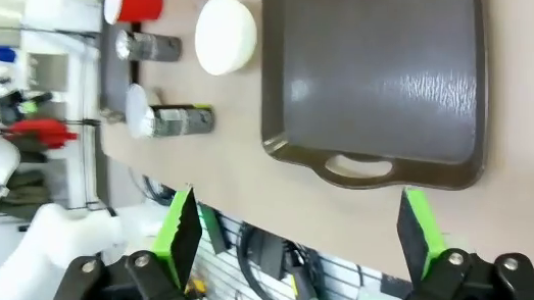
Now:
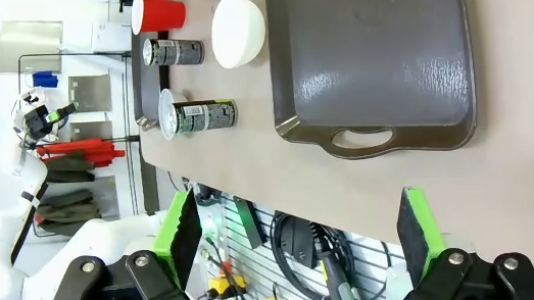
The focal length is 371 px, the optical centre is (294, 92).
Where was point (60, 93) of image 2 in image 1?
[18, 69]
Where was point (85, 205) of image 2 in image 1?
[36, 187]
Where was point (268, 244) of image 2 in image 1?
[232, 251]
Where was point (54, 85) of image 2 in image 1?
[12, 60]
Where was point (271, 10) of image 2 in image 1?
[267, 20]
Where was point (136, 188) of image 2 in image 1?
[86, 173]
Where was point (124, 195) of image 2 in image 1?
[74, 179]
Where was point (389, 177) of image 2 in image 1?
[383, 207]
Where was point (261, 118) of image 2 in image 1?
[243, 130]
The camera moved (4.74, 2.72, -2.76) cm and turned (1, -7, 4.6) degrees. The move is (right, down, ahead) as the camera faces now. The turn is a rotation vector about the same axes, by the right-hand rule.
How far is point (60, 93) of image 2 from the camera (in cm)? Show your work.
Match in image 1: (18, 69)
Lens distortion: too large to triangulate
Depth ≈ 366.2 cm
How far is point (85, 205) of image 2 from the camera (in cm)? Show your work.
Match in image 1: (36, 187)
Lens distortion: too large to triangulate
Depth ≈ 377.0 cm
